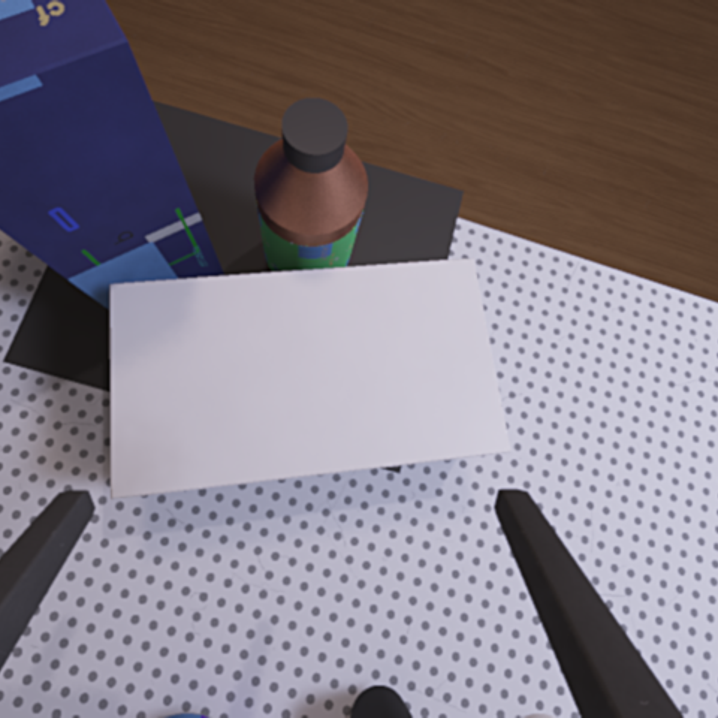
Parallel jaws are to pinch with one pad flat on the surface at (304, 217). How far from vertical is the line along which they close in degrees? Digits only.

55

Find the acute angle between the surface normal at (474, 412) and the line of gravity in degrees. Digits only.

0

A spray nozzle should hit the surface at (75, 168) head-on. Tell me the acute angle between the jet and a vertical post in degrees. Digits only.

90

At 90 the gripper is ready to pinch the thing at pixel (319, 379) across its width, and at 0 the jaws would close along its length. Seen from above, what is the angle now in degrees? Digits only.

6

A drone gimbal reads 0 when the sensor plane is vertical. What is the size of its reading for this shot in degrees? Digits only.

75

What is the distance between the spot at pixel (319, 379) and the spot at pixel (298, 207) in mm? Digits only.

91

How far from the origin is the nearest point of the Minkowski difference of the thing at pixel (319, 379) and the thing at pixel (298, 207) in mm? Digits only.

10

